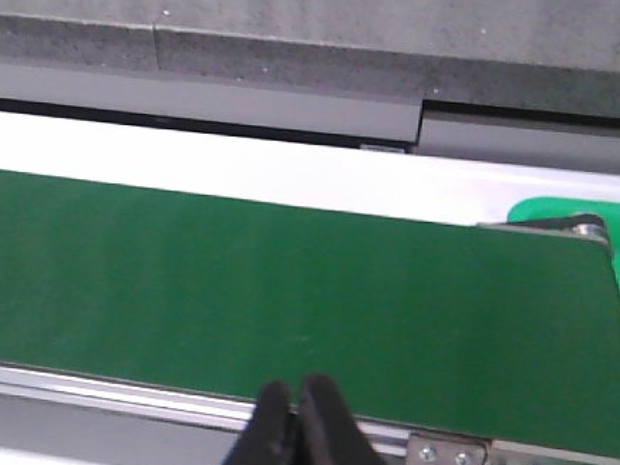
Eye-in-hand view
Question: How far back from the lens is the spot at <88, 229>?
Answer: ~40.4 centimetres

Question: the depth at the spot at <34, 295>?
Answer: ~36.2 centimetres

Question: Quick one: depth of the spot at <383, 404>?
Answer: ~31.9 centimetres

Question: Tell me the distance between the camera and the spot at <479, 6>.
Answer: ~62.2 centimetres

